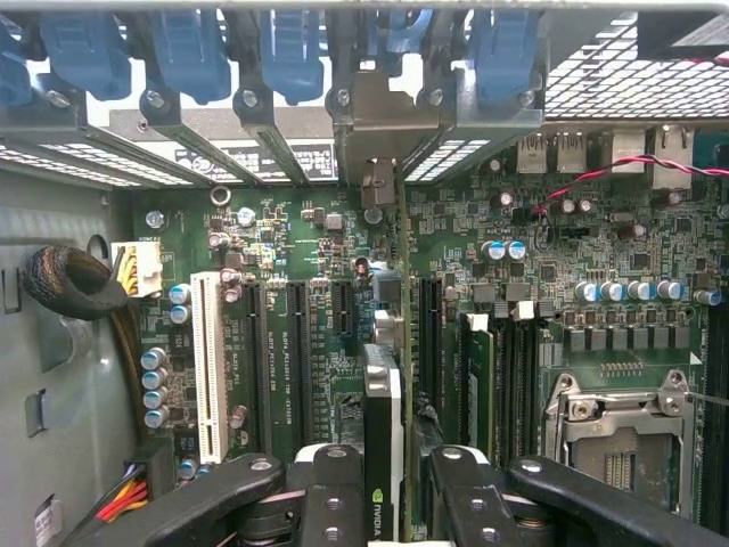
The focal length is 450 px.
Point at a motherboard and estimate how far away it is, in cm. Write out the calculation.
Pixel: (555, 325)
Edges: (142, 358), (707, 321)
Size in the image = √((707 - 142)² + (358 - 321)²) = 566 px
True size ≈ 27.1 cm
Distance = focal length · true size / size in the image = 450 · 27.1 / 566 = 21.5 cm
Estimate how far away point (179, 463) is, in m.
0.209
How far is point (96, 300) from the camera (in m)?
0.155
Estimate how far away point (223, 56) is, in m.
0.089
